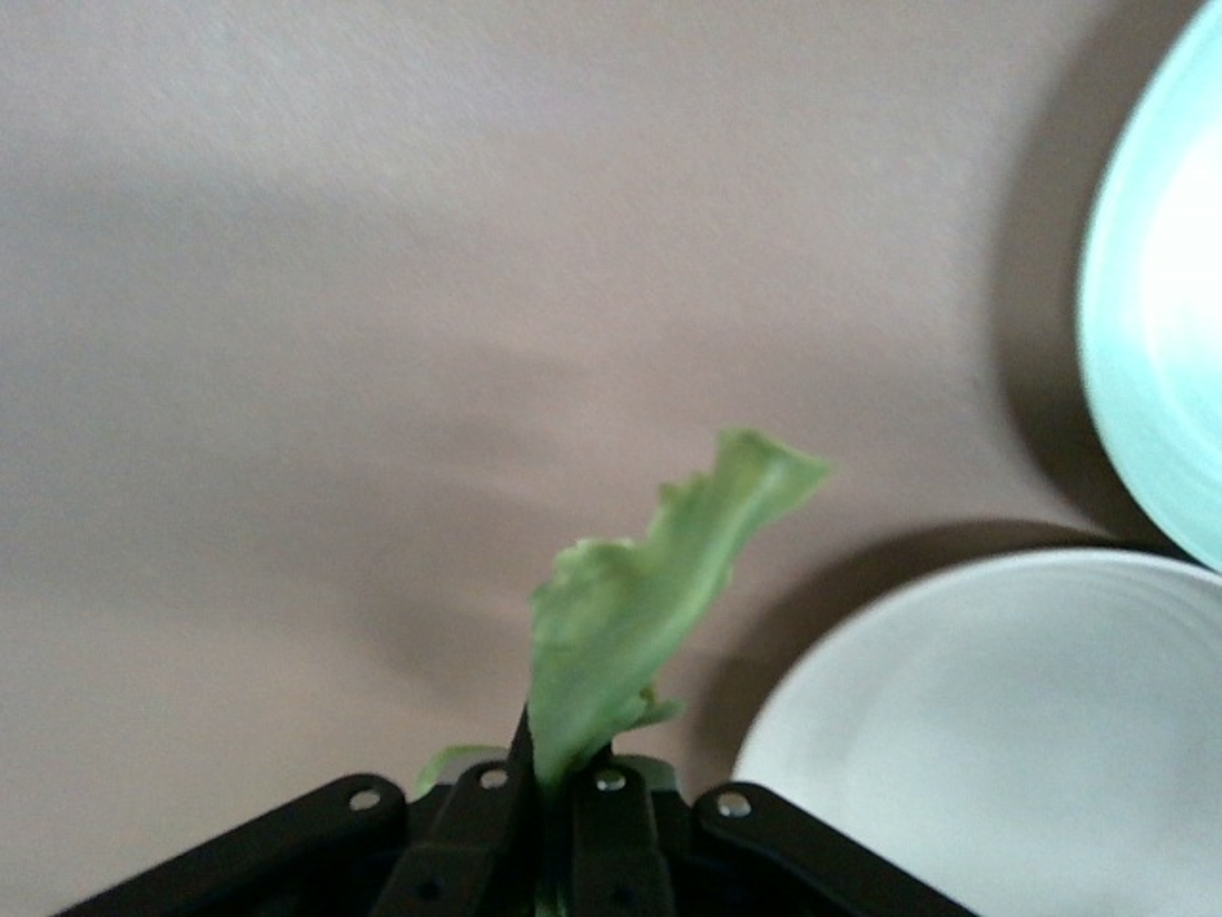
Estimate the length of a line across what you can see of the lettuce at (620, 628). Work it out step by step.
Physical size ~ 6.9 cm
Opposite edges: (535, 766), (743, 430)
Size in the image = sqrt((743 - 535)**2 + (766 - 430)**2) = 395 px
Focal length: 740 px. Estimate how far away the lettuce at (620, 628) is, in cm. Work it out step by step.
Distance = focal length * physical size / size in the image = 740 * 6.9 / 395 = 12.9 cm
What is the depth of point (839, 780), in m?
0.255
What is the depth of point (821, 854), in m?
0.100
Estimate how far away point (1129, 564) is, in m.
0.213
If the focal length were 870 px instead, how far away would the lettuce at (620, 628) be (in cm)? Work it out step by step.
Distance = focal length * physical size / size in the image = 870 * 6.9 / 395 = 15.2 cm
